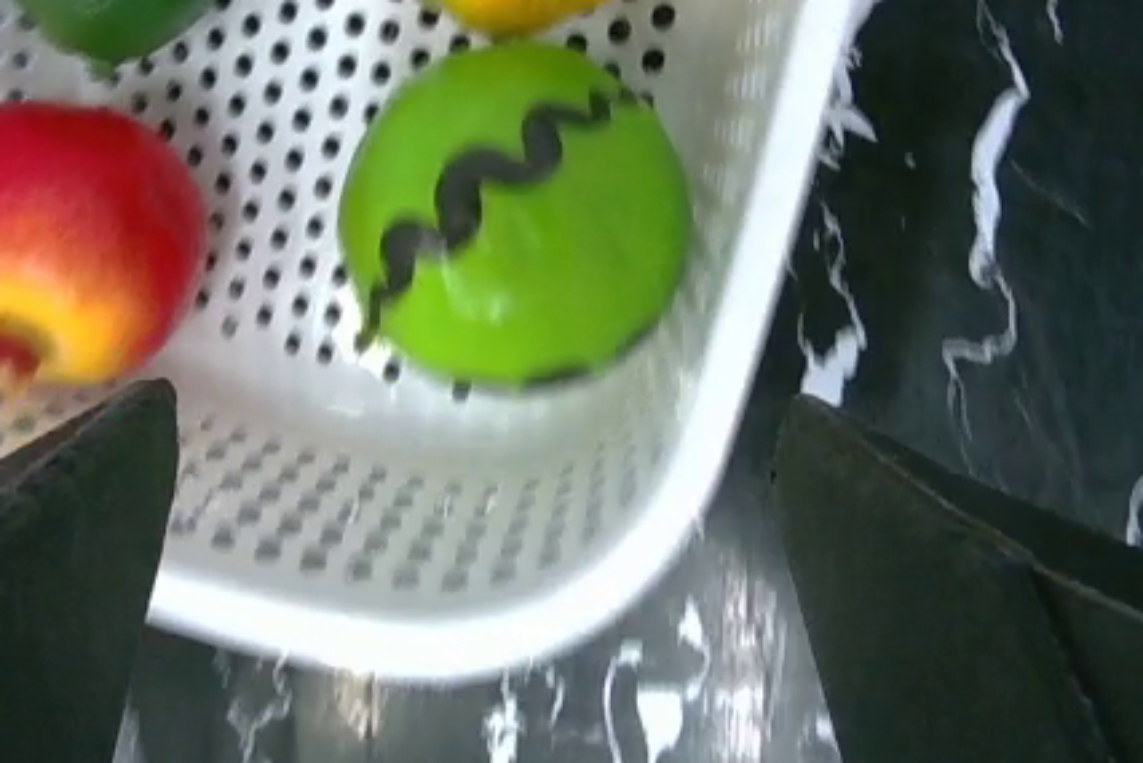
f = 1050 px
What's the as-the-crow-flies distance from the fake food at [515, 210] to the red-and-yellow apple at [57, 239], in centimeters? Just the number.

11.5

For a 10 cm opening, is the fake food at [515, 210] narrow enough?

Yes.

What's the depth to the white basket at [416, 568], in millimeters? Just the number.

246

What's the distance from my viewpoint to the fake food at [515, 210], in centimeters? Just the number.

21.6

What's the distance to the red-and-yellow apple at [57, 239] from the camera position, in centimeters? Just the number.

25.2

